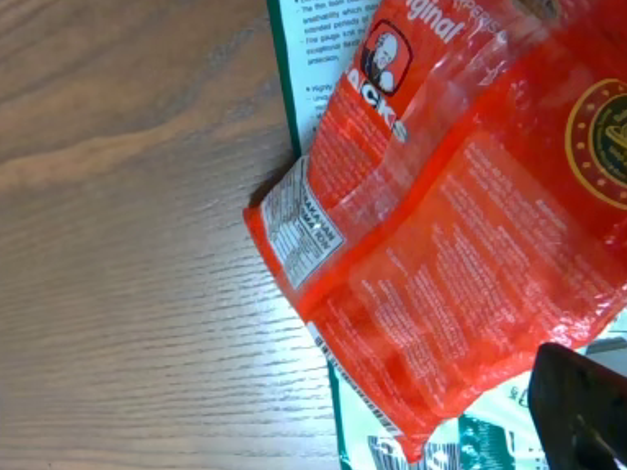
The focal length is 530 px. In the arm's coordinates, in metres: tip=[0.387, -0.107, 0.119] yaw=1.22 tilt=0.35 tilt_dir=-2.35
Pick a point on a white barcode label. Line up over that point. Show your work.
White barcode label: at (303, 233)
Where the gripper would land: (323, 259)
Gap right in the image ≈ -0.007 m
Gap up in the image ≈ 0.006 m
Image right, in the arm's axes = (cos(yaw), sin(yaw)) = (cos(1.22), sin(1.22)) = (0.344, 0.939)
Image up, in the arm's axes = (-sin(yaw), cos(yaw)) = (-0.939, 0.344)
Move = gap right × image right + gap up × image up = -0.007 × (0.344, 0.939) + 0.006 × (-0.939, 0.344) = (-0.008, -0.005) m
Target = tip + move = (0.387, -0.107) + (-0.008, -0.005) = (0.379, -0.112) m
Length of the move = √((-0.008)² + (-0.005)²) = 0.009 m
Lined up already (within 0.02 m)? 0.009 < 0.02, so yes
